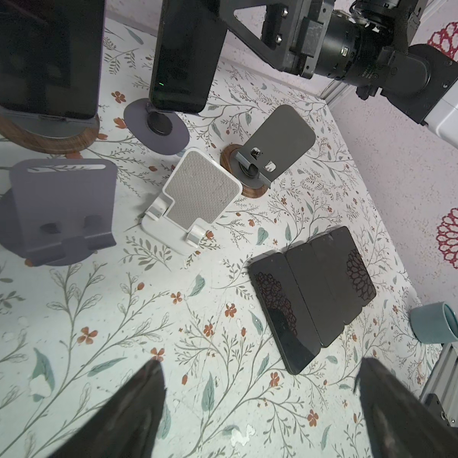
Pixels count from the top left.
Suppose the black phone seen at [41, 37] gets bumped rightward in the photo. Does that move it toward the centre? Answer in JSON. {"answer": "yes"}
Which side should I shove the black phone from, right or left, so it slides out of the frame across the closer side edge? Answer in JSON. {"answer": "right"}
